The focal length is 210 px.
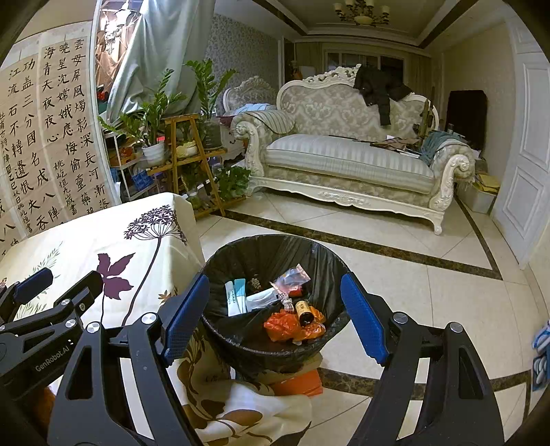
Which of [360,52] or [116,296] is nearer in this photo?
[116,296]

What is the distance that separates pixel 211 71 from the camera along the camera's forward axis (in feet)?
3.645

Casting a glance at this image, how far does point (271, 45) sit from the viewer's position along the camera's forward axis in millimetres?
3316

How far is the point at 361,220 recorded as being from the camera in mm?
1480

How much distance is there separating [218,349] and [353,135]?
1.956 meters

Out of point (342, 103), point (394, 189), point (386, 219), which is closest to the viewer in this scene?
point (394, 189)

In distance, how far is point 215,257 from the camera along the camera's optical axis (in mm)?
401

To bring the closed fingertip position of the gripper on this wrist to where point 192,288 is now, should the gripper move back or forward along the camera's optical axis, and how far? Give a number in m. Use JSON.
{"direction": "back", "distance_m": 0.035}

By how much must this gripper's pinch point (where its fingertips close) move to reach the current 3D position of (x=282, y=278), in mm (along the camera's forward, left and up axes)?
(290, -13, -79)

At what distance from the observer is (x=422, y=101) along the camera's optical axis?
1.408 metres

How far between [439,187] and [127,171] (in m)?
2.227

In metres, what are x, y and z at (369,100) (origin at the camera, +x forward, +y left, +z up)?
(1.580, -0.854, 1.114)

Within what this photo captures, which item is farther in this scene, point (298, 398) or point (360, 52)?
point (360, 52)

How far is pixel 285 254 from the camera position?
17.97 inches

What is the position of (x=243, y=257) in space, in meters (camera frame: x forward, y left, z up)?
(0.455, 0.071, -0.078)

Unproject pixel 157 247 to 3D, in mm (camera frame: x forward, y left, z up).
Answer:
(308, 193, -42)

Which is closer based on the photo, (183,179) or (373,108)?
(183,179)

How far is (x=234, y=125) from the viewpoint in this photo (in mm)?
1578

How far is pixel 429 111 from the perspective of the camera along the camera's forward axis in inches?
51.93

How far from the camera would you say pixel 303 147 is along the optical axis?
145.2 centimetres

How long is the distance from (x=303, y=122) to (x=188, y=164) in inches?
47.15

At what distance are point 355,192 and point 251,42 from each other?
3.458 meters

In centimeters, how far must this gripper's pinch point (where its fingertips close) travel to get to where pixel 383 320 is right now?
7.2

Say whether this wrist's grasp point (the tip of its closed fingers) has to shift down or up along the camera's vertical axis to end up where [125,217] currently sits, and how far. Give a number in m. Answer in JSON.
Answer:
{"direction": "up", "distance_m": 0.046}

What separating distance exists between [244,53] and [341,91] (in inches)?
89.91

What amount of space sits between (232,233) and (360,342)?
3.320ft

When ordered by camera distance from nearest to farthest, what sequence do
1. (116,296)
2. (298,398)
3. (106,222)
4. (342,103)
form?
(116,296), (298,398), (106,222), (342,103)
